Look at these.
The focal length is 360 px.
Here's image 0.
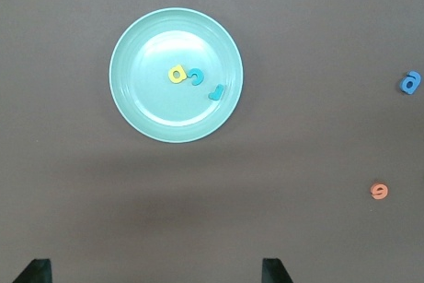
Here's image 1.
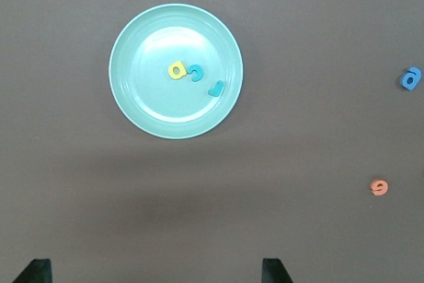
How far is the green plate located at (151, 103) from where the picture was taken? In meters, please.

I'd estimate 0.551 m.

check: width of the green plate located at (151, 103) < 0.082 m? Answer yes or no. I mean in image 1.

No.

